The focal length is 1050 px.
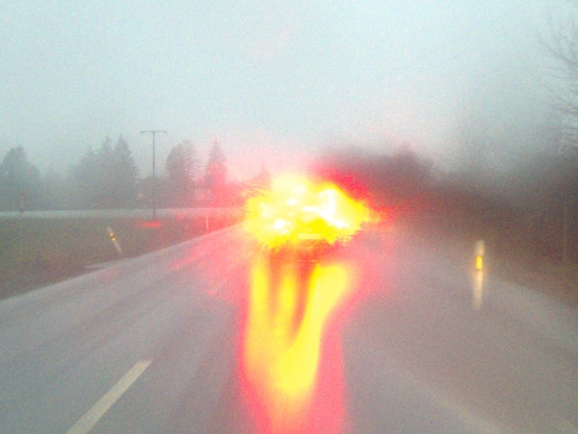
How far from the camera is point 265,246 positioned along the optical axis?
2258cm

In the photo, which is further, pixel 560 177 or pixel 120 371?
pixel 560 177

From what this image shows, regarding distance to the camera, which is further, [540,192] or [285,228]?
[540,192]

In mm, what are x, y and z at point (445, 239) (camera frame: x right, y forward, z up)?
(2456, 16327, -332)

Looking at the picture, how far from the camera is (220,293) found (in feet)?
61.4

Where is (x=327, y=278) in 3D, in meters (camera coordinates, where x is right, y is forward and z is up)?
(0.84, 22.47, -1.26)

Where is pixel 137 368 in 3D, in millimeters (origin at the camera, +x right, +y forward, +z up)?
(-1405, 9790, -1342)

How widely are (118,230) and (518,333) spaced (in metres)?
22.8

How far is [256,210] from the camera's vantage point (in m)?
22.4

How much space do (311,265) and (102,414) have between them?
1511cm

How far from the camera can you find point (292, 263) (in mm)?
22574

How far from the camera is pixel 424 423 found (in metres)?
7.44

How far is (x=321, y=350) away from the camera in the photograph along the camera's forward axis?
22.4 meters

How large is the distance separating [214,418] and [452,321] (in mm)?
6775

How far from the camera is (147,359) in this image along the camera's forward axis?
999 cm

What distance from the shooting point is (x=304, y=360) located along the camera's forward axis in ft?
73.2

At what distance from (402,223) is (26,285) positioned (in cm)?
1715

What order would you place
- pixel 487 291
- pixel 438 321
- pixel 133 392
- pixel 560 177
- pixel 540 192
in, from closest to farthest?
1. pixel 133 392
2. pixel 438 321
3. pixel 487 291
4. pixel 560 177
5. pixel 540 192

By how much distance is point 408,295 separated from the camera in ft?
61.1

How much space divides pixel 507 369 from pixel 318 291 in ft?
42.0

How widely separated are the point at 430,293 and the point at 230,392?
1147cm

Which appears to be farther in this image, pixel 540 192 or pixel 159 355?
pixel 540 192

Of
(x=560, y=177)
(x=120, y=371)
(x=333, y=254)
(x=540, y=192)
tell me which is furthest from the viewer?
(x=540, y=192)
